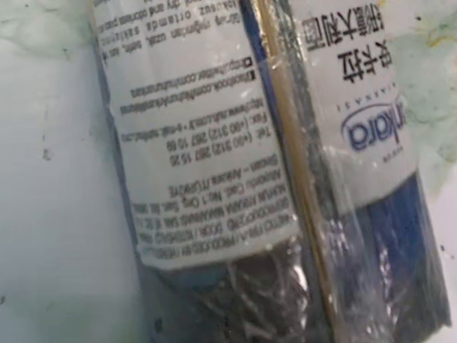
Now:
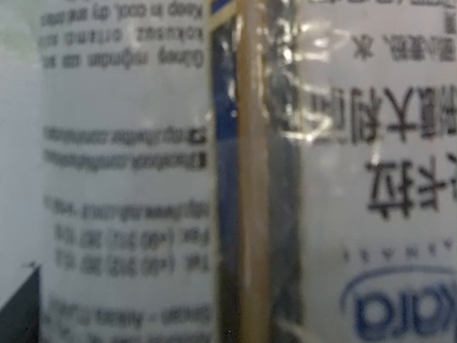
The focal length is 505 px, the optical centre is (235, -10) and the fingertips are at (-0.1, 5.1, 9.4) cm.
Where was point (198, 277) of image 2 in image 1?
[266, 140]
